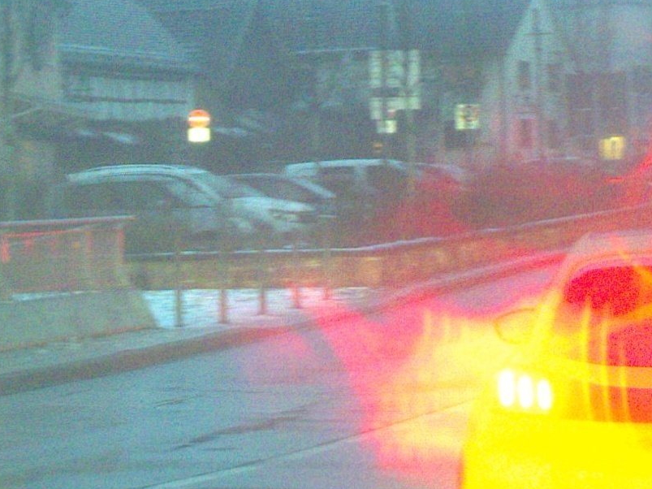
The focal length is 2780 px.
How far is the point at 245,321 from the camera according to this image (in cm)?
2942

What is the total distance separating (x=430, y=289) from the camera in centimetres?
3460

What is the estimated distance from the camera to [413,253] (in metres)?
35.3

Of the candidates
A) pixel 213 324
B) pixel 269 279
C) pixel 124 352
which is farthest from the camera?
pixel 269 279

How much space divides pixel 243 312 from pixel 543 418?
20.8 m

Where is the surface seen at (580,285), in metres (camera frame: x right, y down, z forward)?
(0.81, 0.13, 8.88)

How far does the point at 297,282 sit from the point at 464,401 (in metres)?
26.4

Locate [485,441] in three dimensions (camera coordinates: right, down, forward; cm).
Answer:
(50, 61, 871)

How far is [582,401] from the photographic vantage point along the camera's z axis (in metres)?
8.51

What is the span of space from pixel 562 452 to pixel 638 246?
81 cm

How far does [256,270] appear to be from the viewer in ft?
116

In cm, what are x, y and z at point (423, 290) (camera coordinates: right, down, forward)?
(120, 57, 3443)

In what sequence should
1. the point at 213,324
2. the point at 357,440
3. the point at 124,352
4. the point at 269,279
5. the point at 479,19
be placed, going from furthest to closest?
the point at 479,19 > the point at 269,279 > the point at 213,324 > the point at 124,352 > the point at 357,440

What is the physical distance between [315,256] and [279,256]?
550 mm

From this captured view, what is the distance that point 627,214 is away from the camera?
27.5 feet

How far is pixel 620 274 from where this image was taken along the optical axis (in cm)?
879

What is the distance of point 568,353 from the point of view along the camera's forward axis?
28.7 feet

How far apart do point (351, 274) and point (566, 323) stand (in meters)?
26.1

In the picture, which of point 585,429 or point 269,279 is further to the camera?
point 269,279

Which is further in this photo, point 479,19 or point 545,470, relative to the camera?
point 479,19

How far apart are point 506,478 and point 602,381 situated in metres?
0.42

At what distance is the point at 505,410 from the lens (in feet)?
28.4
